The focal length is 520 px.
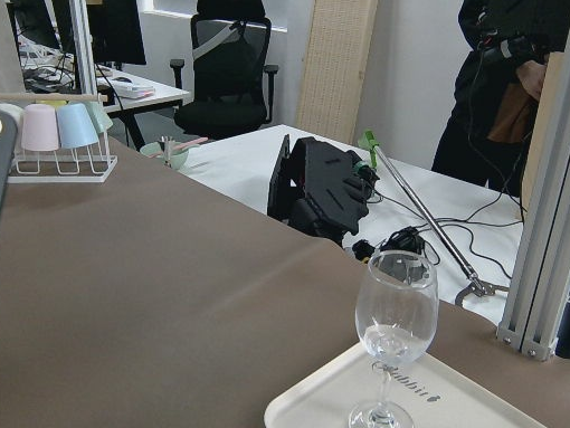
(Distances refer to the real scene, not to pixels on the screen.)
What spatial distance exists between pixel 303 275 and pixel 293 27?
8.748ft

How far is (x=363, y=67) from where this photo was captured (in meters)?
2.733

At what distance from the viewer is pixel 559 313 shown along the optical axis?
61.1 centimetres

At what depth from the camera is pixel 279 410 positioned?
56.9 cm

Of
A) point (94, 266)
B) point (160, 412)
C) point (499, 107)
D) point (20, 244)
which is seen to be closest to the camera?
point (160, 412)

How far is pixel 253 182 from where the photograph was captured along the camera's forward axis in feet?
4.540

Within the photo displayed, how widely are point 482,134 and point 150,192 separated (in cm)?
98.8

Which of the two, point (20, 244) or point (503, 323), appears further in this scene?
point (20, 244)

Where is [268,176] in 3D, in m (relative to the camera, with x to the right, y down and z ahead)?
(-0.044, -0.105, 1.426)

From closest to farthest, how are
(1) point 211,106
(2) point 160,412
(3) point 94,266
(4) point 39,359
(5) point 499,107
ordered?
(2) point 160,412, (4) point 39,359, (3) point 94,266, (5) point 499,107, (1) point 211,106

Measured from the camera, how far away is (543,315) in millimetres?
621

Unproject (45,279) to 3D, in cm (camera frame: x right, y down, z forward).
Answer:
(-35.7, 9.8, 79.1)

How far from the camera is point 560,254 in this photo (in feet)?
1.910

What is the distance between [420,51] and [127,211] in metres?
2.104

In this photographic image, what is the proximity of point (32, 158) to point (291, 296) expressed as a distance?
0.705 m

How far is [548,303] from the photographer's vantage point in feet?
2.009

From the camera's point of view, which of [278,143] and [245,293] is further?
[278,143]

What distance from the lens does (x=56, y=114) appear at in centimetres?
105.0

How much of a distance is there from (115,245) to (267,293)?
292 millimetres

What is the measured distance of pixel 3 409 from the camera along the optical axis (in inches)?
22.52

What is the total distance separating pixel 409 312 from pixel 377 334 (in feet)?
0.123

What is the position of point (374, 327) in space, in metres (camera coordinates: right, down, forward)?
(0.081, 0.102, 0.466)

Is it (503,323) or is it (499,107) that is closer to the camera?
(503,323)
